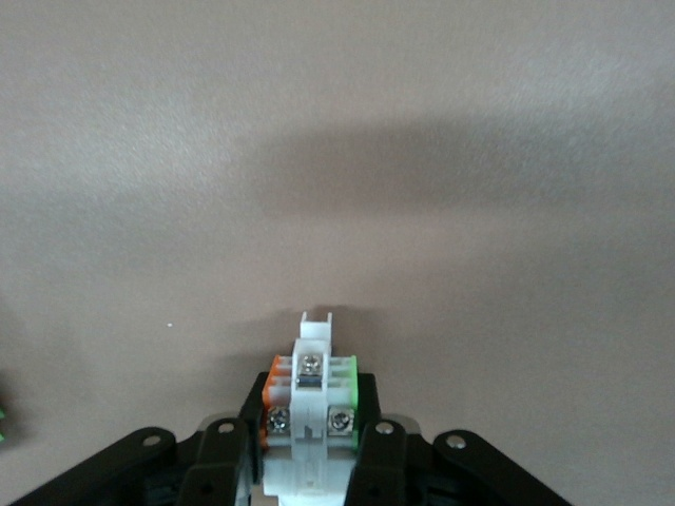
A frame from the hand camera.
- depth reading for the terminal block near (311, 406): 12 cm
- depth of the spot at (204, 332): 16 cm
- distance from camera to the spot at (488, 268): 16 cm
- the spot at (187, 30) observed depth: 14 cm
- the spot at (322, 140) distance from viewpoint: 14 cm
